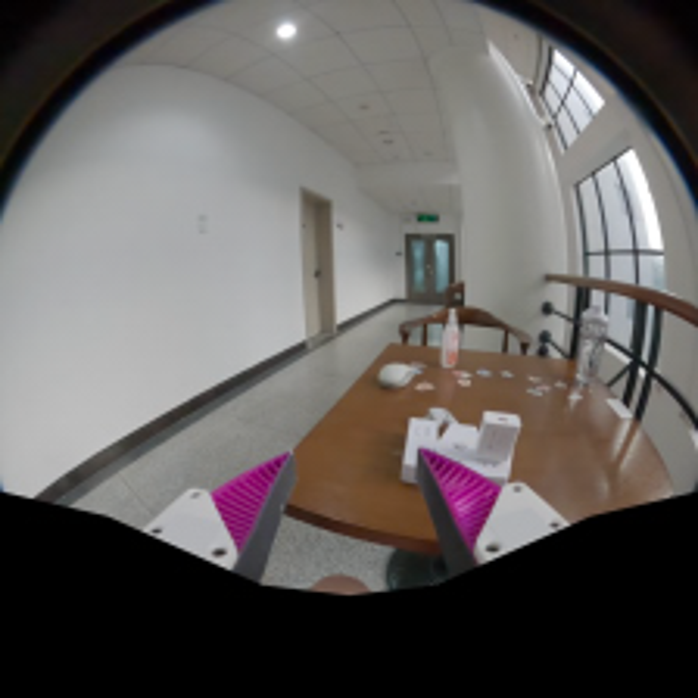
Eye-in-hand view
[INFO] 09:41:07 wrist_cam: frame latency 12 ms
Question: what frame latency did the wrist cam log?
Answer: 12 ms

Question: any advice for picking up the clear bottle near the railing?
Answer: Grip it gently around the middle and keep it upright so it doesn't get crushed or tip over.

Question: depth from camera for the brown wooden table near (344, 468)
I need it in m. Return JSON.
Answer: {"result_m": 0.34}

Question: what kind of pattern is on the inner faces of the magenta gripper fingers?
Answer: parallel ridges

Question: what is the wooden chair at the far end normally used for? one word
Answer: sitting

